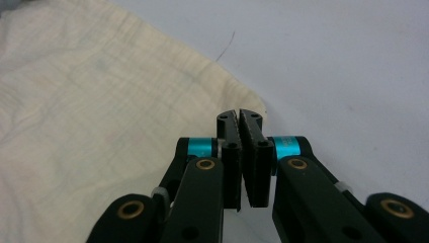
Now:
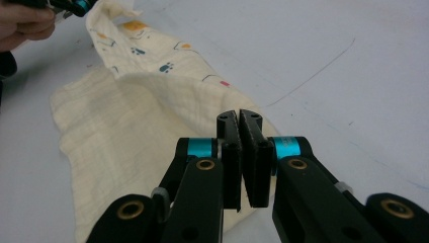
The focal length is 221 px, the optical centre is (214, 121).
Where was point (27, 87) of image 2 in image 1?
out of view
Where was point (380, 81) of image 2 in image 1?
[269, 107]
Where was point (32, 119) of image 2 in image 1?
out of view
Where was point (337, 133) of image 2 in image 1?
hidden
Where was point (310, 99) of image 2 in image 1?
hidden
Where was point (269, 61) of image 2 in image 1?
[131, 90]
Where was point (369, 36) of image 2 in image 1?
[254, 35]
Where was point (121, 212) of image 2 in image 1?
on the gripper
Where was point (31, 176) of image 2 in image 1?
out of view
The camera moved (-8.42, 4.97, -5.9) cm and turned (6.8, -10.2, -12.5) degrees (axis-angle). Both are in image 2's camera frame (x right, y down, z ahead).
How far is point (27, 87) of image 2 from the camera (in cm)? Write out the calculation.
Same point in image 1: out of view, so can't triangulate
Estimated depth ≈ 34.0 cm
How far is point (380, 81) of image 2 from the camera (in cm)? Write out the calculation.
Same point in image 1: (269, 107)
Lens distortion: small
Corrected for the turn = (269, 107) rotated by (-6.8, 10.2, 12.5) degrees = (312, 151)
Shift in y = 151 - 81 = 70 px
Pixels from centre = 151 - 121 = 30 px
Depth = (focal length × move down - pixels from centre × move ahead) / shift = (221 × 4.97 - 30 × (-5.9)) / 70 = (1098.37 - (-177)) / 70 = 1275.37 / 70 = 18.2 cm
